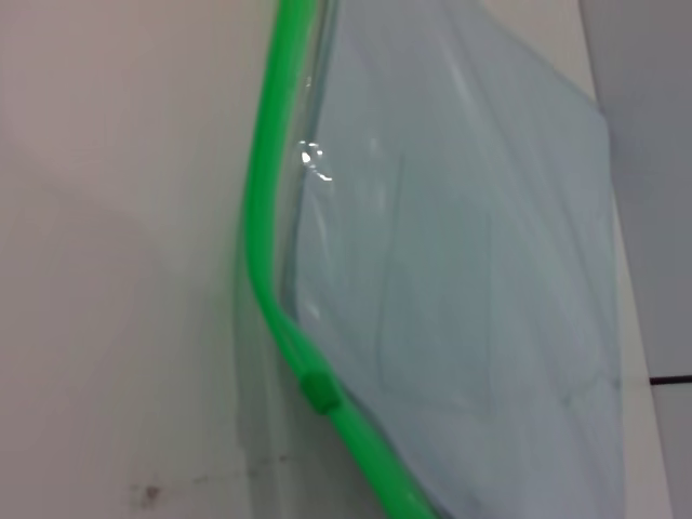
Does the slider seen at (319, 391) sit beyond the 400 mm mark from the camera?
Nope
I need to know: is the strip seen at (260, 205) over 400 mm from the camera?
Nope
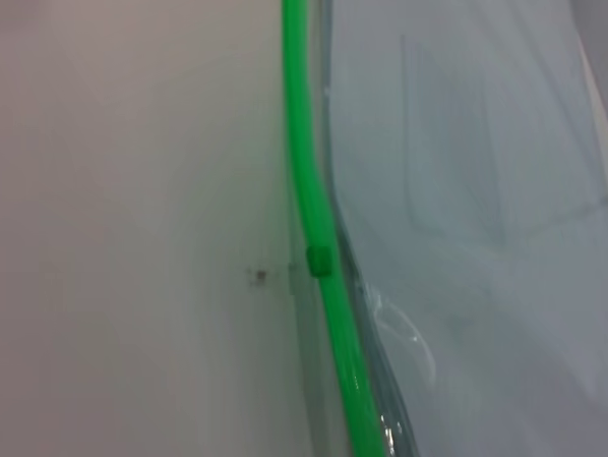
Does the zipper seen at (304, 179) sit beyond the 300 mm mark from the camera?
Nope
I need to know: is the slider seen at (319, 260) over 500 mm from the camera?
Nope
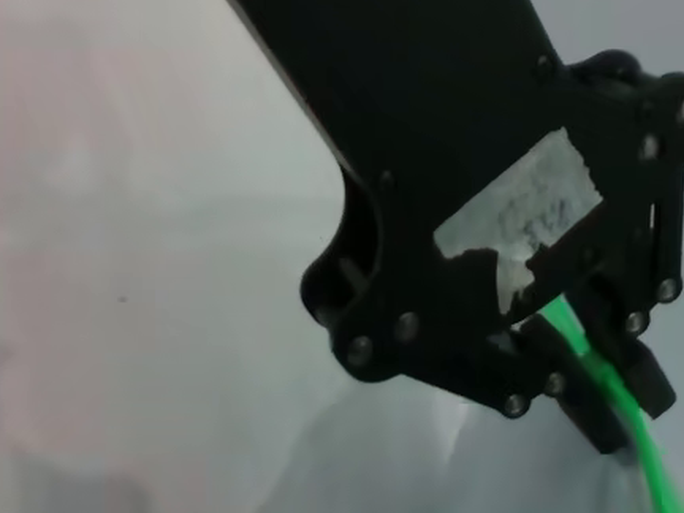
Does the spot at pixel (76, 212) sit beyond the 590 mm mark from the camera?
Nope
I need to know: is the spot at pixel (250, 144) over 700 mm from the camera?
Nope
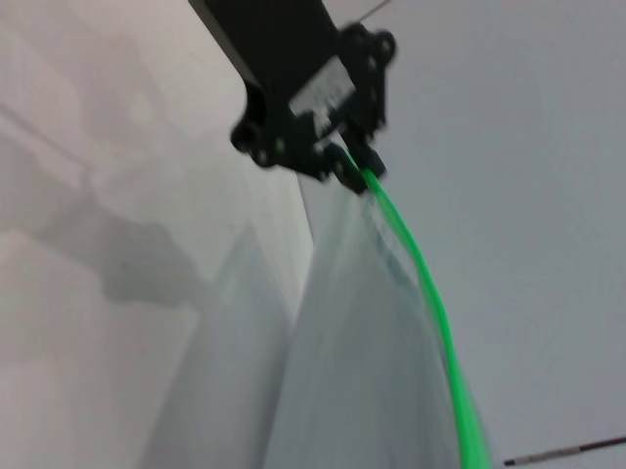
Does the spot at pixel (490, 186) sit beyond the 300 mm mark from the camera?
Yep
I need to know: is the spot at pixel (187, 33) over 800 mm from the camera?
Nope
